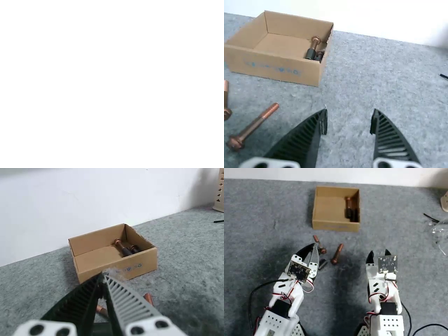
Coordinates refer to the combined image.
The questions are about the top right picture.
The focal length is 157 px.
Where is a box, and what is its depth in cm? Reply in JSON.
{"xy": [269, 66], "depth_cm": 24.3}
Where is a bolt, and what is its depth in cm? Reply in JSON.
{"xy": [252, 126], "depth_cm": 19.8}
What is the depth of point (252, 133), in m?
0.195
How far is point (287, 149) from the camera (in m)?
0.083
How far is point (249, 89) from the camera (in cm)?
24.6
